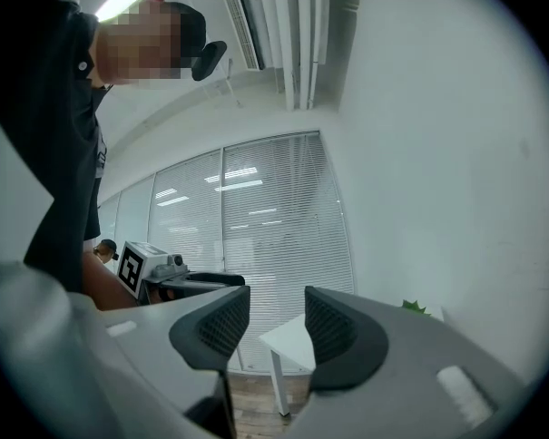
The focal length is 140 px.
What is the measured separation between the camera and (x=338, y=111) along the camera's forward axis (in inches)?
52.38

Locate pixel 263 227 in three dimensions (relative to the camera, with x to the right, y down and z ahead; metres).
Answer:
(-0.096, 0.068, 1.208)

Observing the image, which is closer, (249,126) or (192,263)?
(192,263)

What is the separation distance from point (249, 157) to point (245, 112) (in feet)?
2.603

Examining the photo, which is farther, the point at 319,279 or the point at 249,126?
the point at 249,126

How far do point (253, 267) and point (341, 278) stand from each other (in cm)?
75.3

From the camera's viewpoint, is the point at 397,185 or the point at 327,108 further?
the point at 327,108

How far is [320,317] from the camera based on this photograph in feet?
0.272

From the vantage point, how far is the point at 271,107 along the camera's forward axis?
1.484 meters

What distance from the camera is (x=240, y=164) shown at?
1382mm

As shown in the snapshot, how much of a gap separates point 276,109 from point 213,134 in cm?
86.8

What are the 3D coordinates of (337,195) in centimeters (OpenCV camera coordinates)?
(56.3, -21.6, 116.1)

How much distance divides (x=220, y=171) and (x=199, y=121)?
3.871ft

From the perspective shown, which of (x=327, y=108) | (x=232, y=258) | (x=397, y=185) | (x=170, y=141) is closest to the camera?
(x=397, y=185)

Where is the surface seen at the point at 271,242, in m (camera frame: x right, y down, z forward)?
(-0.024, 0.199, 1.170)

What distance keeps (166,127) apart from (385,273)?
3703 mm

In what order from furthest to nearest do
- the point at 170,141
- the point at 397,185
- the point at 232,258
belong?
the point at 170,141
the point at 232,258
the point at 397,185

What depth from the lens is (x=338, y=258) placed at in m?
1.062

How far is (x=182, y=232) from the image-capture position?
4.361 ft

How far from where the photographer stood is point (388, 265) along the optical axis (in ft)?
2.729

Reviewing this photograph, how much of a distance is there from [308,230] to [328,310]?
109.6 centimetres

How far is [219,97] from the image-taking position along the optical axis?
1750 mm

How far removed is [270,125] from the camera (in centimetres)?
141.1
